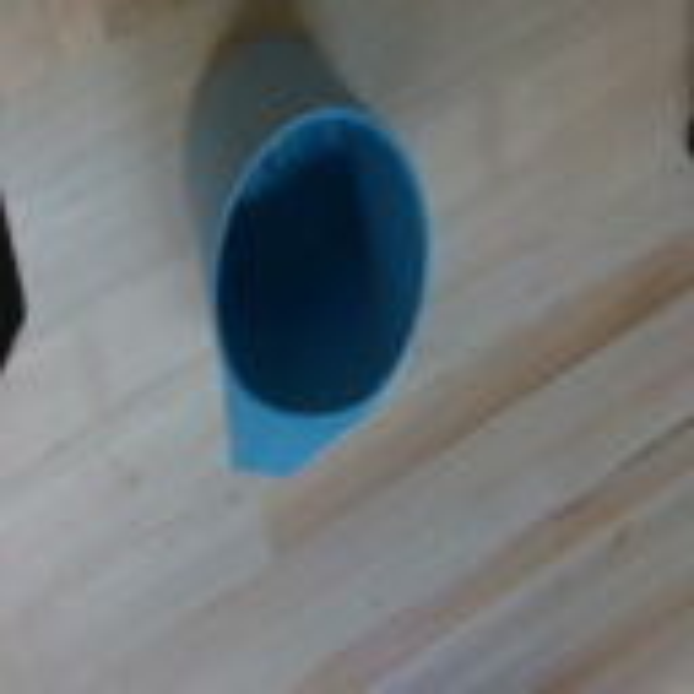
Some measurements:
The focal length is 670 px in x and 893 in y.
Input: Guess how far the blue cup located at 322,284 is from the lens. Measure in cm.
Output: 30 cm
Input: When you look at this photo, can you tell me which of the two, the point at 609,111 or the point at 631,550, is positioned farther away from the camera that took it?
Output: The point at 631,550
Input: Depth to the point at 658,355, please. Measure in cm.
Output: 42 cm
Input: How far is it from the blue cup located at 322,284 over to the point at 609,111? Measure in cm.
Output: 17 cm
